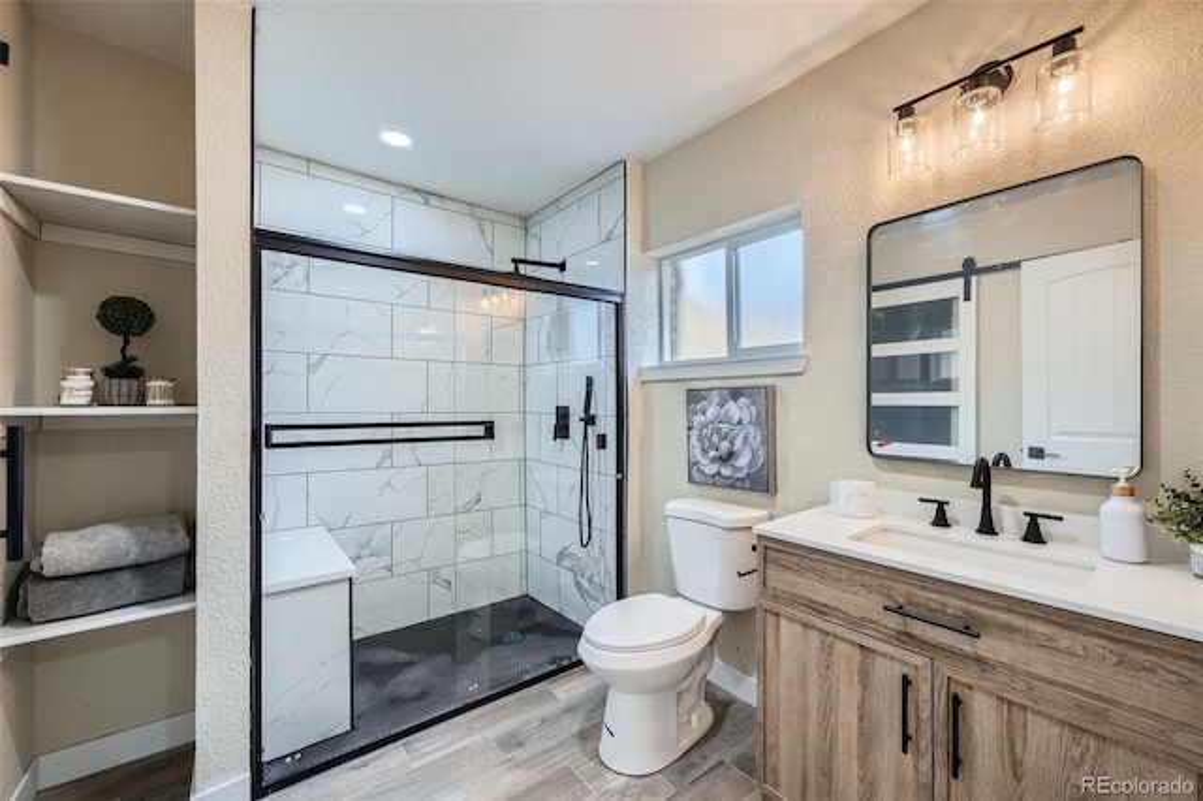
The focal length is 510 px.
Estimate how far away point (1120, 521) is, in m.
1.192
